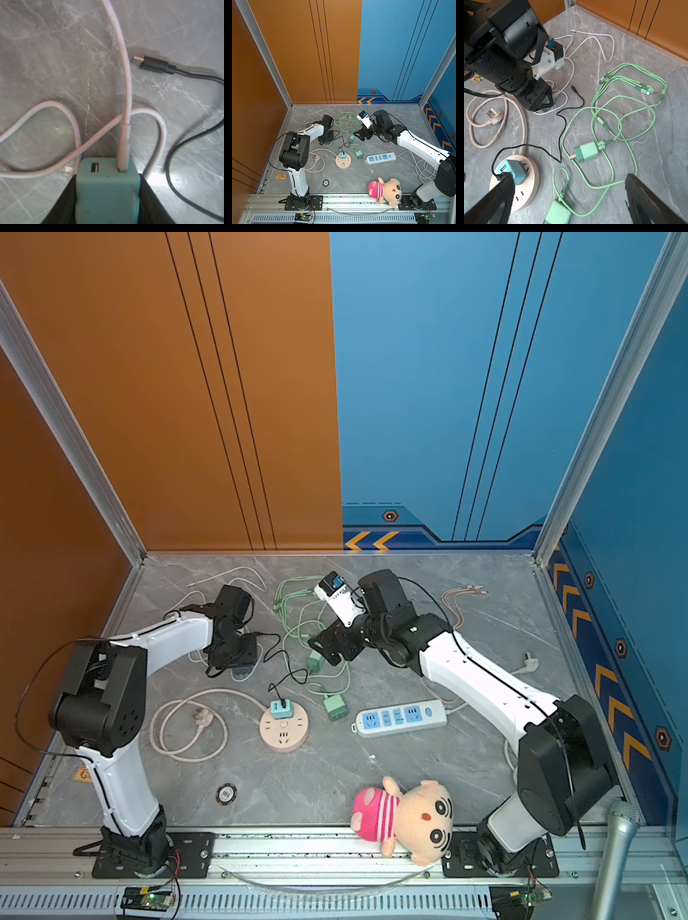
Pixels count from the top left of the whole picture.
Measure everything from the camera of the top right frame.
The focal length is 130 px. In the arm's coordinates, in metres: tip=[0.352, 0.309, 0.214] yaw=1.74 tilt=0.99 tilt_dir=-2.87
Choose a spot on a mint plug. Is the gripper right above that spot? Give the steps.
Mint plug: pixel (586, 151)
Where the gripper would land: (584, 184)
Gap right in the image ≈ 0.007 m
Gap up in the image ≈ 0.055 m
Image right, in the arm's axes = (cos(yaw), sin(yaw)) = (cos(1.74), sin(1.74)) = (-0.168, 0.986)
Image up, in the arm's axes = (-sin(yaw), cos(yaw)) = (-0.986, -0.168)
Move = gap right * image right + gap up * image up = 0.007 * (-0.168, 0.986) + 0.055 * (-0.986, -0.168) = (-0.055, -0.002) m
Goal = tip + move = (0.352, 0.309) + (-0.055, -0.002) = (0.297, 0.307) m
Distance to move = sqrt((-0.055)^2 + (-0.002)^2) = 0.055 m
Lined up (within 0.02 m)? 0.055 >= 0.02, so no
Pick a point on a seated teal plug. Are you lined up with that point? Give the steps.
Seated teal plug: pixel (510, 170)
Where the gripper would land: (584, 184)
Gap right in the image ≈ -0.128 m
Gap up in the image ≈ 0.018 m
Image right, in the arm's axes = (cos(yaw), sin(yaw)) = (cos(1.74), sin(1.74)) = (-0.168, 0.986)
Image up, in the arm's axes = (-sin(yaw), cos(yaw)) = (-0.986, -0.168)
Move = gap right * image right + gap up * image up = -0.128 * (-0.168, 0.986) + 0.018 * (-0.986, -0.168) = (0.004, -0.129) m
Goal = tip + move = (0.352, 0.309) + (0.004, -0.129) = (0.356, 0.180) m
Distance to move = sqrt(0.004^2 + (-0.129)^2) = 0.129 m
Lined up (within 0.02 m)? 0.129 >= 0.02, so no
